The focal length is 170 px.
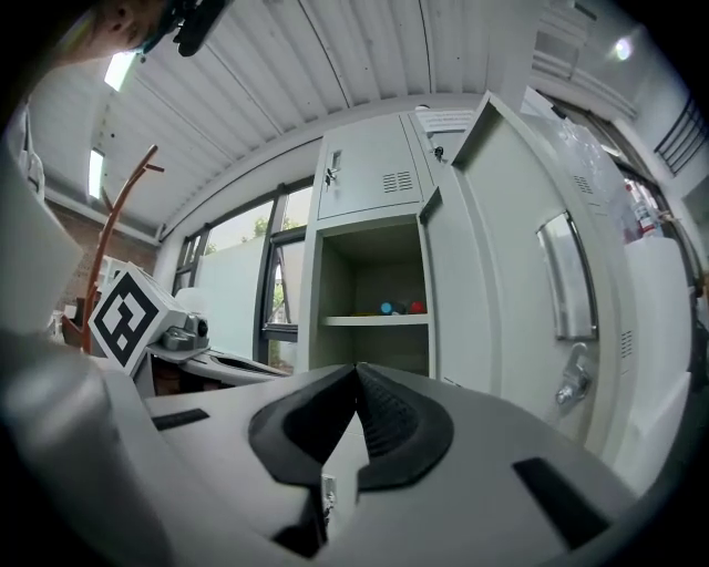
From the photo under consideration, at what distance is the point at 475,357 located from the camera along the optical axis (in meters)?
0.168

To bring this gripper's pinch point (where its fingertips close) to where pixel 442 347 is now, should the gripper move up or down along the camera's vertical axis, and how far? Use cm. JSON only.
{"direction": "down", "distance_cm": 5.8}

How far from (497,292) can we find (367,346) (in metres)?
0.610

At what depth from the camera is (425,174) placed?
0.346 metres

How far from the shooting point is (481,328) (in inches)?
6.45

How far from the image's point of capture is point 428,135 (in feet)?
1.222

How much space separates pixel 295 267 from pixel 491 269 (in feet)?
4.816

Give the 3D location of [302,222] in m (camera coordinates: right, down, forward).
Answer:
(-0.510, -0.567, 1.487)

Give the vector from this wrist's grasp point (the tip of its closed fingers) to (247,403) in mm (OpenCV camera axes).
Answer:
(-37, -4, -55)

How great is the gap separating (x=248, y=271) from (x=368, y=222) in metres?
1.614

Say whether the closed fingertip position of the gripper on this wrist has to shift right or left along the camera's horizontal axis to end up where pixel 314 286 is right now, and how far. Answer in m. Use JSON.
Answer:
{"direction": "left", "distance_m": 0.091}

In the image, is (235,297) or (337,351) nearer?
(337,351)

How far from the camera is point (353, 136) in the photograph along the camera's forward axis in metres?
0.460

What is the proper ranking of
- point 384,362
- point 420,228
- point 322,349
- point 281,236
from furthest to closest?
1. point 281,236
2. point 384,362
3. point 322,349
4. point 420,228

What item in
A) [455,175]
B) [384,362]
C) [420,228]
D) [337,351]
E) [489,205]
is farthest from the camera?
[384,362]

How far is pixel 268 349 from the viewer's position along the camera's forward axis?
1.283m

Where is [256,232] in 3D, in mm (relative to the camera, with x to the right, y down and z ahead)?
(-1123, -560, 1664)

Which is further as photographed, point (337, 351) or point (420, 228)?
point (337, 351)

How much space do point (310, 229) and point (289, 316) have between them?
1171 mm

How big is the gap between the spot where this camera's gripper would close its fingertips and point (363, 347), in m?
0.627

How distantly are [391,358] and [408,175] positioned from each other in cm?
64.3

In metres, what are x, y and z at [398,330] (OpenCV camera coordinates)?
(0.170, 0.201, 0.666)

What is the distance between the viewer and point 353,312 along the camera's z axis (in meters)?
0.696

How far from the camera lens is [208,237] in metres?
2.089

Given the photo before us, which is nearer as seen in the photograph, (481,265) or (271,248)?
(481,265)

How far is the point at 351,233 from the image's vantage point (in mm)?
432

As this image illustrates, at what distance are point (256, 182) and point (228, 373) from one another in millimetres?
2133
